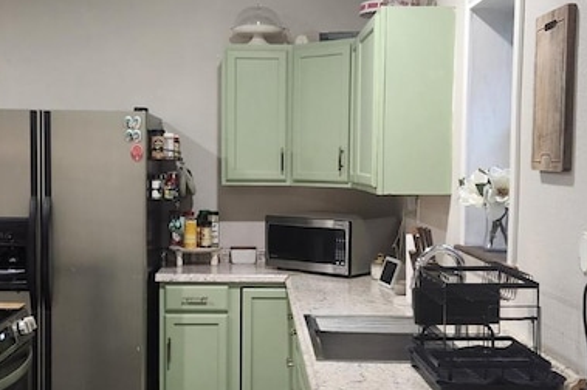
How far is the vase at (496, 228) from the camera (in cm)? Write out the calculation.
Edge pixels: (498, 202), (496, 251)
Physical size ≈ 18.0 cm
Size in pixels = √((498 - 496)² + (251 - 202)²) = 49 px
Focal length ≈ 820 px
Distance = focal length × physical size / size in pixels = 820 × 18.0 / 49 = 301.2 cm
